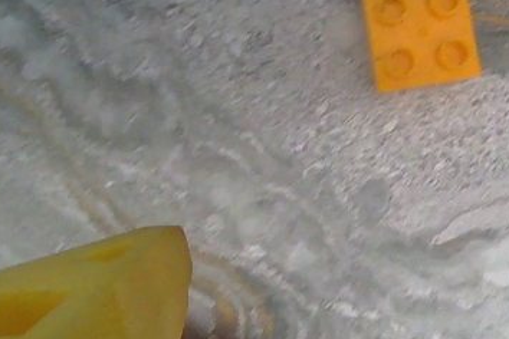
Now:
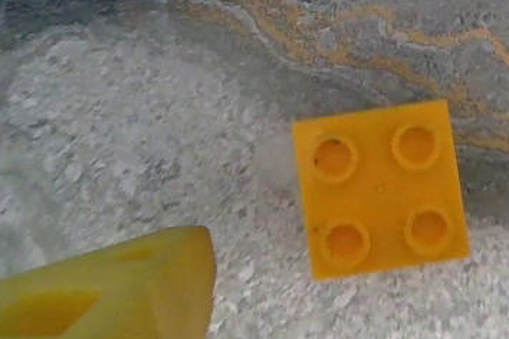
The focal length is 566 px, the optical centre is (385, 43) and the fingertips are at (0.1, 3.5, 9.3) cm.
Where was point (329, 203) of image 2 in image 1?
[389, 37]
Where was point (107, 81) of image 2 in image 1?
out of view
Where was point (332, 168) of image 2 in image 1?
[391, 15]
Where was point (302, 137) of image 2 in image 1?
out of view
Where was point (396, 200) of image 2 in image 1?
[432, 34]
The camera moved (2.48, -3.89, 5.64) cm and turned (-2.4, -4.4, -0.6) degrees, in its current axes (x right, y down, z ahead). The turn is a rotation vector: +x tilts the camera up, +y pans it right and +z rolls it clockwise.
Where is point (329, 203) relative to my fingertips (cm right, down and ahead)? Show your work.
Same point in image 1: (389, 37)
Lens distortion: small
Corrected for the turn = (389, 37) rotated by (2.4, 4.4, 0.6) degrees = (433, 13)
Parallax in y = 13 - 203 = -190 px
Pixels from centre = 13 - 43 = -30 px
Depth = (focal length · move down - pixels from centre · move ahead) / parallax = (566 · (-3.89) - (-30) · 5.64) / (-190) = (-2201.74 - (-169.2)) / (-190) = -2032.54 / (-190) = 10.7 cm
Right of the camera = (x - centre x) · depth / focal length = (329 - 385) · 10.7 / 566 = -1.1 cm
Down from the camera = (y - centre y) · depth / focal length = (203 - 43) · 10.7 / 566 = 3.0 cm
Offset = (right, down, depth) - fingertips = (-1.1, 3.0, 10.7) - (0.1, 3.5, 9.3) = (-1.2, -0.5, 1.4) cm
Between the fingers? maybe
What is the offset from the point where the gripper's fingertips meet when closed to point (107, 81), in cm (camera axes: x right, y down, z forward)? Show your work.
Same point in image 1: out of view, so can't triangulate
Depth by eye ≈ 13.0 cm
Right of the camera = (x - centre x) · depth / focal length = (107 - 385) · 13.0 / 566 = -6.4 cm
Down from the camera = (y - centre y) · depth / focal length = (81 - 43) · 13.0 / 566 = 0.9 cm
Offset = (right, down, depth) - fingertips = (-6.4, 0.9, 13.0) - (0.1, 3.5, 9.3) = (-6.5, -2.6, 3.7) cm
Between the fingers? no
